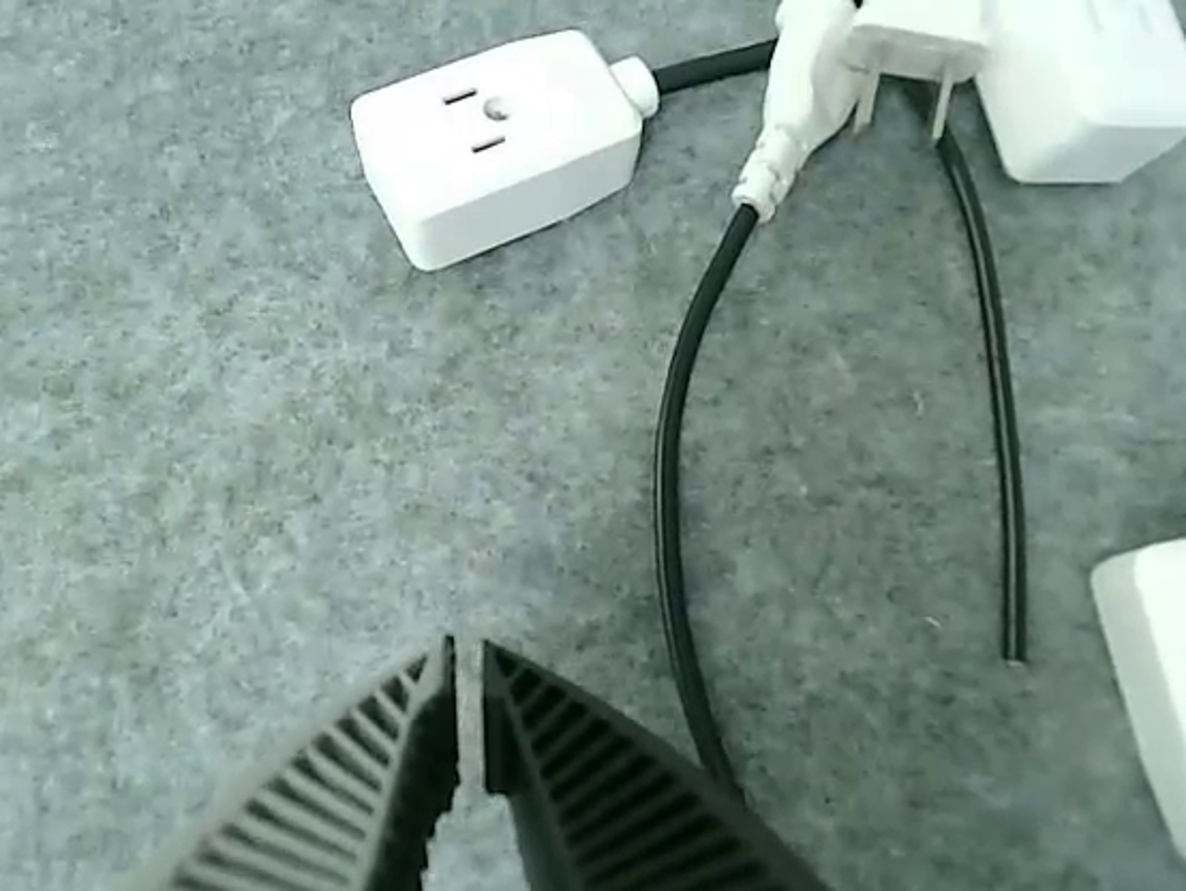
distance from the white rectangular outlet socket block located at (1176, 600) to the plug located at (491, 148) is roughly 13.6 centimeters
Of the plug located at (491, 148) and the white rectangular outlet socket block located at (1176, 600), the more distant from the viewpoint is the plug.
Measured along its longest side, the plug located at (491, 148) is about 5.8 centimeters.
